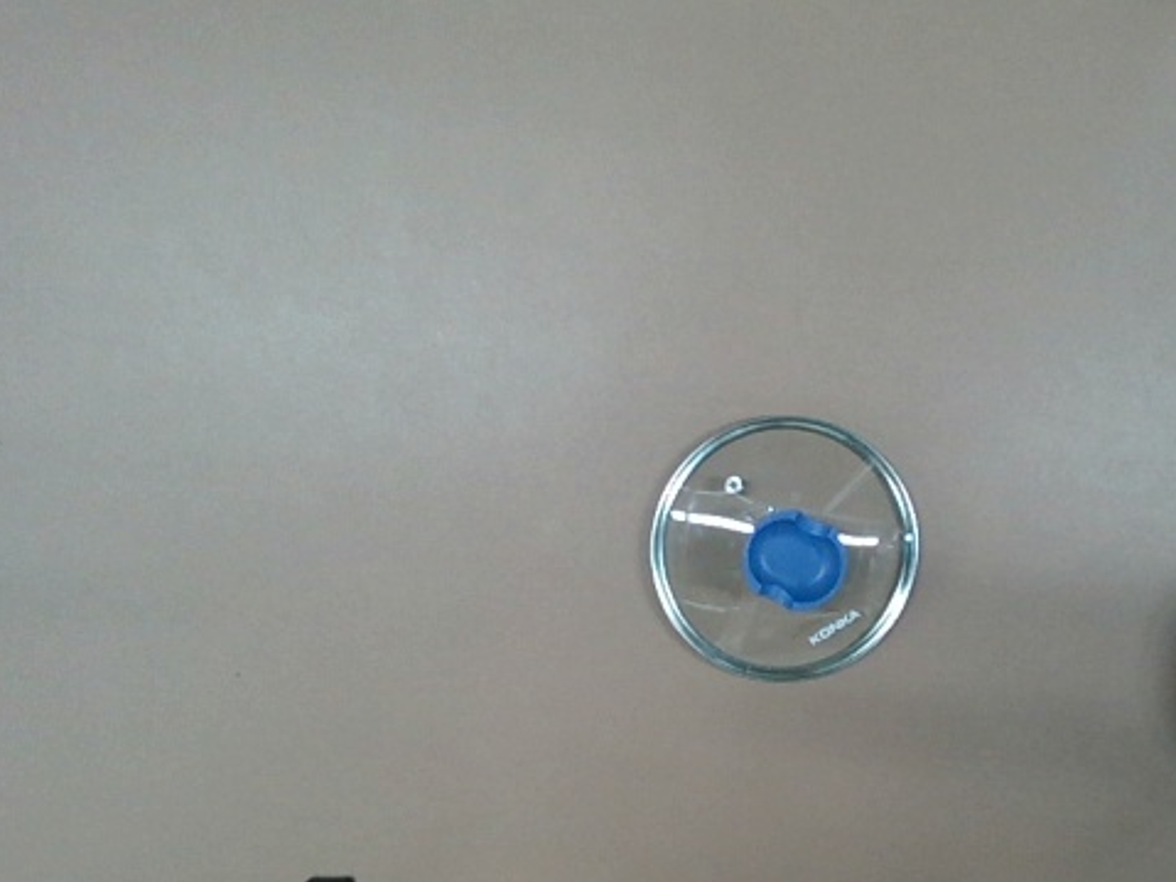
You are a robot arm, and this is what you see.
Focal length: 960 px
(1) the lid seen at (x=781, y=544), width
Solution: 17.3 centimetres or so.
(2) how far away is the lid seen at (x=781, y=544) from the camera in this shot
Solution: Depth: 57.4 centimetres.
